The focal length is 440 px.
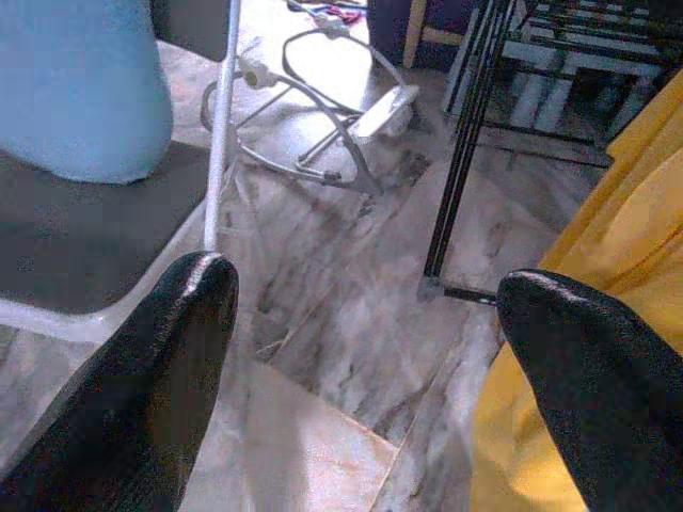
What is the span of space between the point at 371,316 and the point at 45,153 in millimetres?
654

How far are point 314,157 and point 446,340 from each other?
0.68m

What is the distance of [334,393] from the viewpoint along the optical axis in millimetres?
841

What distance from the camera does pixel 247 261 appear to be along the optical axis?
1.03 m

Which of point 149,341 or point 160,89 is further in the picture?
point 160,89

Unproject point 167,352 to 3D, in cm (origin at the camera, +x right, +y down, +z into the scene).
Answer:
(-2.7, 1.4, 6.5)

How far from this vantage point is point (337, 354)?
894 millimetres

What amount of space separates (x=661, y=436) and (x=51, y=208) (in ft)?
2.15

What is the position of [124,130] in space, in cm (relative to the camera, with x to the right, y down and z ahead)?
(-27.1, -15.4, 53.2)

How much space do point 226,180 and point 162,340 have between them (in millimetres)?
562

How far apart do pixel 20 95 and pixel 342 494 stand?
734mm

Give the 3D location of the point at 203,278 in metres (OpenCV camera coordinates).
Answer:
(-0.027, 0.004, 0.084)

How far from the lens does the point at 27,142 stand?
0.55 m

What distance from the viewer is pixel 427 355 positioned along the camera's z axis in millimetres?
907

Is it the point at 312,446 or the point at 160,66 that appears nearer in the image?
the point at 160,66

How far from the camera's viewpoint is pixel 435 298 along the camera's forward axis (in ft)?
3.29

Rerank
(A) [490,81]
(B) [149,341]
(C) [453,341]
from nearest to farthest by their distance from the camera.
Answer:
(B) [149,341] → (A) [490,81] → (C) [453,341]

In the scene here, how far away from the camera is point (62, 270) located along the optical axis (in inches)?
19.36

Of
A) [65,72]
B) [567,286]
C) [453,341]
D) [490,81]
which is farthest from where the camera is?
[453,341]

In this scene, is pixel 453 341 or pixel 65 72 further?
pixel 453 341

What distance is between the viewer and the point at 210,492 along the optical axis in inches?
28.12

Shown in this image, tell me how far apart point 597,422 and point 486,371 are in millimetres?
885

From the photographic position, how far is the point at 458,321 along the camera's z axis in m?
0.97
